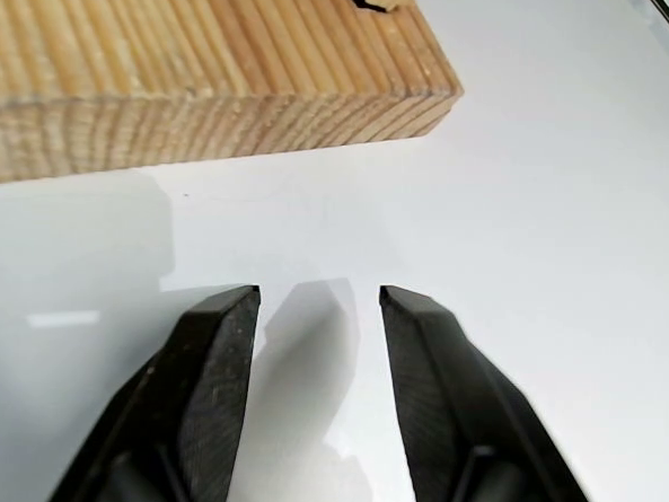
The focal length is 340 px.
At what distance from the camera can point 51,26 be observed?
0.088m

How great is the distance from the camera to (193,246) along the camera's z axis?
0.348 ft

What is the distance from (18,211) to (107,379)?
0.051 metres

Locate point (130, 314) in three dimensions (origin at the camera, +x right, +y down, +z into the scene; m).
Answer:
(-0.056, 0.017, 0.092)

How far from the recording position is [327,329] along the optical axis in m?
0.113

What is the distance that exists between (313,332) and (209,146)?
0.070 metres

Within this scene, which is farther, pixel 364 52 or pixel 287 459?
pixel 364 52

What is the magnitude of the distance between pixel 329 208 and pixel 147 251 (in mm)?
64

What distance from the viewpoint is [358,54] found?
0.441ft

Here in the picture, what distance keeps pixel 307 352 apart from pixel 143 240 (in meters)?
0.059

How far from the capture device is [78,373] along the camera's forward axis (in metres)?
0.083

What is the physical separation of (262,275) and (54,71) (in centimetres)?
7.2

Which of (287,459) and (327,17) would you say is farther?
(327,17)

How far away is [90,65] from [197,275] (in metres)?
0.059

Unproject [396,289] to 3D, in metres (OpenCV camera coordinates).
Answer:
(0.017, 0.011, 0.094)

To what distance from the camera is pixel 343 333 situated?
115 millimetres

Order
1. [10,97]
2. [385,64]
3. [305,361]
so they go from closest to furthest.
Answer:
[10,97] → [305,361] → [385,64]

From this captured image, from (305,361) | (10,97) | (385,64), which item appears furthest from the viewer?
(385,64)

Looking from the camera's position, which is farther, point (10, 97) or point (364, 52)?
point (364, 52)

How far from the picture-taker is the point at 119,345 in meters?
0.088

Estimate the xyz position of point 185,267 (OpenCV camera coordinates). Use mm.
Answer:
(-45, 5, 103)

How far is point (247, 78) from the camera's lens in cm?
10.7

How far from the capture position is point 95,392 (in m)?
0.083
